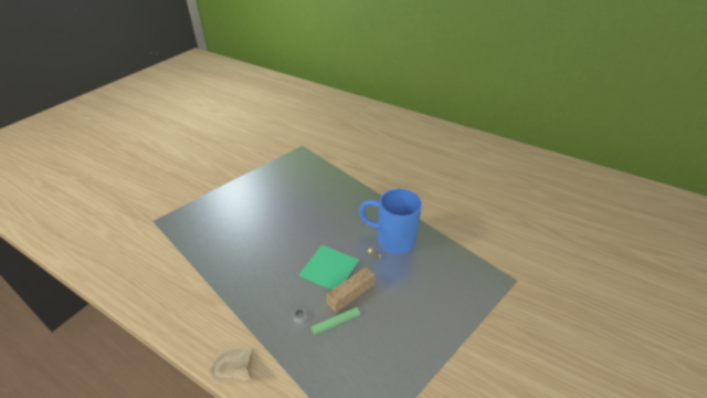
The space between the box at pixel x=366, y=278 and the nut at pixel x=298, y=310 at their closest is 4 cm.
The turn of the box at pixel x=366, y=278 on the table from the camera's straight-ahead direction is 49°.
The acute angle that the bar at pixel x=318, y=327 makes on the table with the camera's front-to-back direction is 63°.
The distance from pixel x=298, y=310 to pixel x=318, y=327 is 4 cm.
